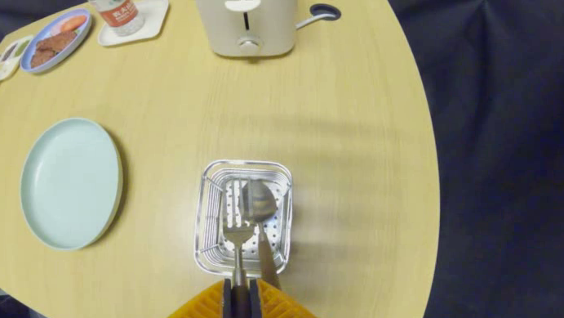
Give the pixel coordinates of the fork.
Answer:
(237, 234)

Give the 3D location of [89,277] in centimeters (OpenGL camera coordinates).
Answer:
(-25.7, -18.6, -25.0)

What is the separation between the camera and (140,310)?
0.244 meters

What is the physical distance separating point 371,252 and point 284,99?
25.0 centimetres

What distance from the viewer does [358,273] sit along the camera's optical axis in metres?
0.274

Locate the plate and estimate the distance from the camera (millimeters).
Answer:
(71, 182), 287 millimeters

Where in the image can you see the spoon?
[259,202]

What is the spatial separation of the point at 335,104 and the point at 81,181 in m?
0.380

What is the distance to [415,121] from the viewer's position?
1.144ft

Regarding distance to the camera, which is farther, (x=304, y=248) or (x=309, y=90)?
(x=309, y=90)

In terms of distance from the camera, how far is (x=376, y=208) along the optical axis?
11.90 inches

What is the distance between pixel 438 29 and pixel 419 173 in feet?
2.057

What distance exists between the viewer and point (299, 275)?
0.271 metres

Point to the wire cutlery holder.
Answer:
[207, 212]

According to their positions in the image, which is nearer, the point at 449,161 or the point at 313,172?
the point at 313,172

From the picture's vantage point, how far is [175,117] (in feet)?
1.094

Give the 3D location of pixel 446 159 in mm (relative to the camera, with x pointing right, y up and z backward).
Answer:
(411, 5, -557)

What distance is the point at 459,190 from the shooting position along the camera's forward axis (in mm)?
481

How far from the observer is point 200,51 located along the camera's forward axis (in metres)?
0.373

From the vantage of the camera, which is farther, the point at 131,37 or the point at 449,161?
the point at 449,161

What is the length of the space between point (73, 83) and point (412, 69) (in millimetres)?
599
